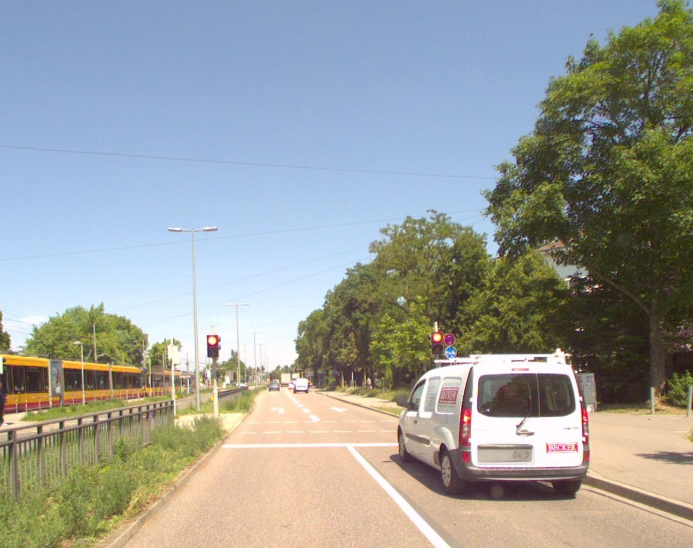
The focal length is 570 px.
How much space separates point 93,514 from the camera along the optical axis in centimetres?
473

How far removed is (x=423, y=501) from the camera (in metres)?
6.87

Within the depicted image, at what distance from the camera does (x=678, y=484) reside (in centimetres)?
725

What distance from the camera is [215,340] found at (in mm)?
18268

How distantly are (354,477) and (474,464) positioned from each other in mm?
2278

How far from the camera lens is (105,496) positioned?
5410mm

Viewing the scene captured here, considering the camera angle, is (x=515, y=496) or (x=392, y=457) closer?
(x=515, y=496)

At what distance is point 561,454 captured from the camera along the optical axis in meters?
7.10

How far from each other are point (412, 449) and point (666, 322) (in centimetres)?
1527

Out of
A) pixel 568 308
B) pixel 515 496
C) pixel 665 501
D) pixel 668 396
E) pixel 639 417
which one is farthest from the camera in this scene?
pixel 568 308

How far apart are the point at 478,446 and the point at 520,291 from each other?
34.6 m

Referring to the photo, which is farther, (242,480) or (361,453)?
(361,453)

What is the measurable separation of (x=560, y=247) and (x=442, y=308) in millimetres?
29018

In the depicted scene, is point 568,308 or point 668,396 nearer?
point 668,396

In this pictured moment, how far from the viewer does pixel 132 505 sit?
5609 mm

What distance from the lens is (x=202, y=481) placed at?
26.3ft

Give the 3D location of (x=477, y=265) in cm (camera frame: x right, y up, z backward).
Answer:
(1066, 45, -4987)

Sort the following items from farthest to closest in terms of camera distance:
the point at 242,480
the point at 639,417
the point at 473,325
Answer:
the point at 473,325
the point at 639,417
the point at 242,480

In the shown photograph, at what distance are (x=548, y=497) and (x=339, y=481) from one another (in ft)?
9.44

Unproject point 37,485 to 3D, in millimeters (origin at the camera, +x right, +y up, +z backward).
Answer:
(-3669, -2428, -6041)

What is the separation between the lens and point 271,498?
22.4 feet

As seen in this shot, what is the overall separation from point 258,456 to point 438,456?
4.61 m

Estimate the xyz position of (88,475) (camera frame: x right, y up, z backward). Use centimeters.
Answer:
(-318, -241, -634)
